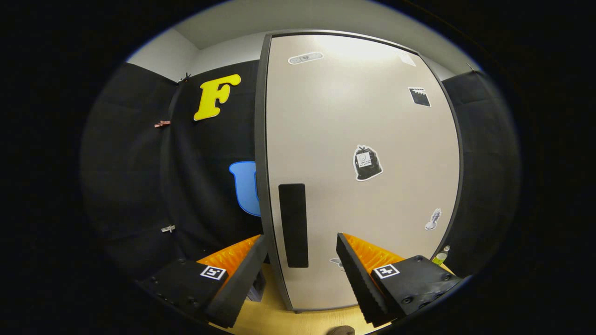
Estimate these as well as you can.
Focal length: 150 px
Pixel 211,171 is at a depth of 606 millimetres.
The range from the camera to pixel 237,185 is 618 millimetres.
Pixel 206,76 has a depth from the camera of 555 millimetres.
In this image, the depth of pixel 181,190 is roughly 584 millimetres.
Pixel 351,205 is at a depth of 192 millimetres.
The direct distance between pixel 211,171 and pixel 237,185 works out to 147 millimetres.
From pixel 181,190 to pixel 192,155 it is 208 millimetres.
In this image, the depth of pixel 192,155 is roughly 590 millimetres.
